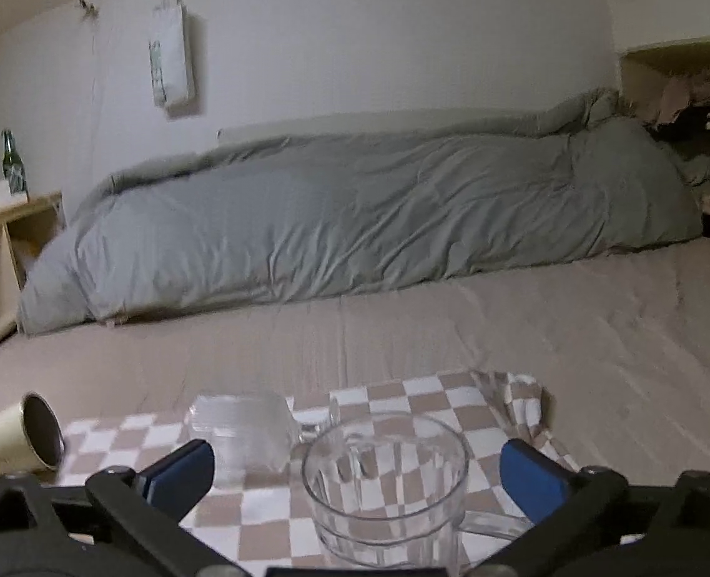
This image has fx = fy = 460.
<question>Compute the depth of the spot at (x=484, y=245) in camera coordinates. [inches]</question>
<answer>I'd say 42.6 in.</answer>
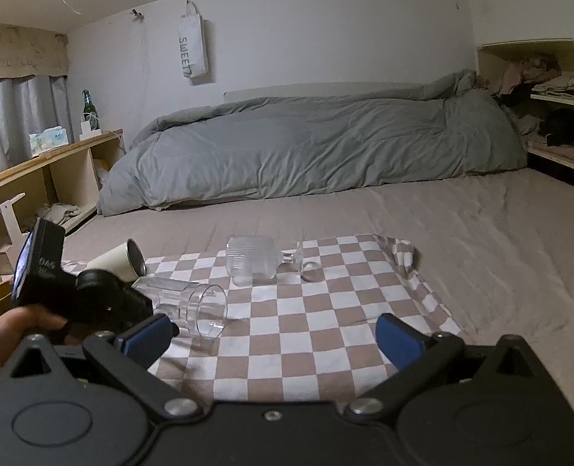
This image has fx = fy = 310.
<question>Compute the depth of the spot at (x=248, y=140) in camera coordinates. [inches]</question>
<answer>I'd say 47.7 in.</answer>
